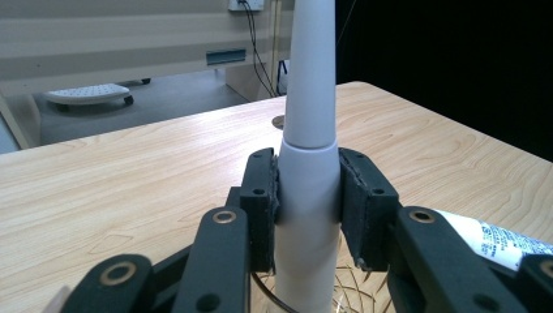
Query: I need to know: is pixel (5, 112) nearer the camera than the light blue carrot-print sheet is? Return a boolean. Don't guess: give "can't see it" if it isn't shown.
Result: can't see it
